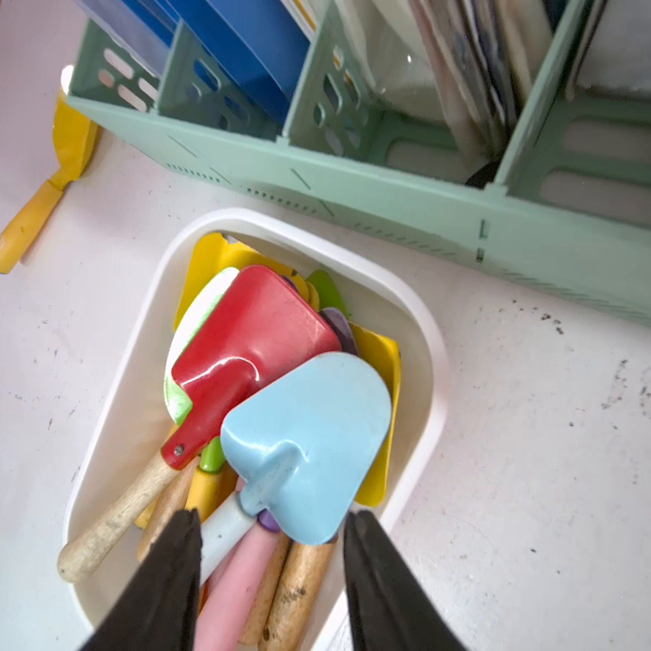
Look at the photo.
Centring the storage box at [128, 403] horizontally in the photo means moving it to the right.
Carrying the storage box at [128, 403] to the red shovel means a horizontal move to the right in the frame.
